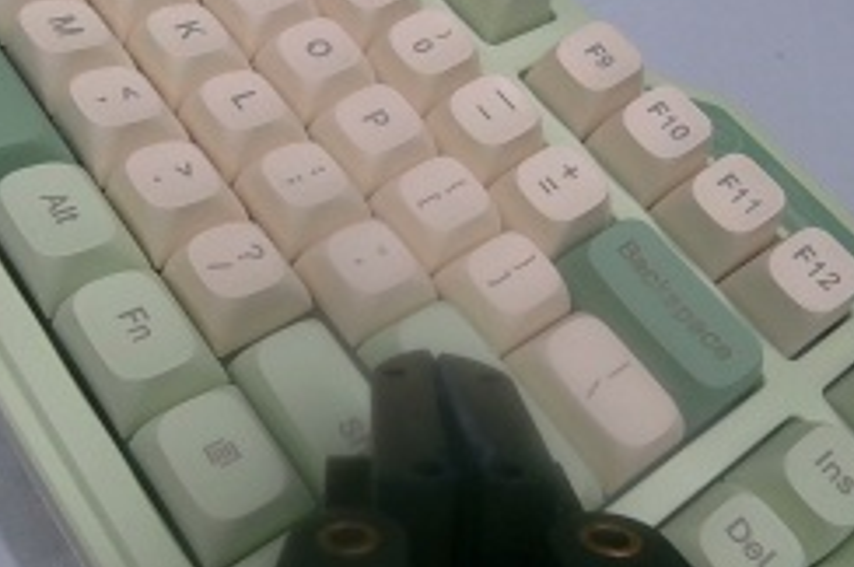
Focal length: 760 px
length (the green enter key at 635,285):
35 millimeters
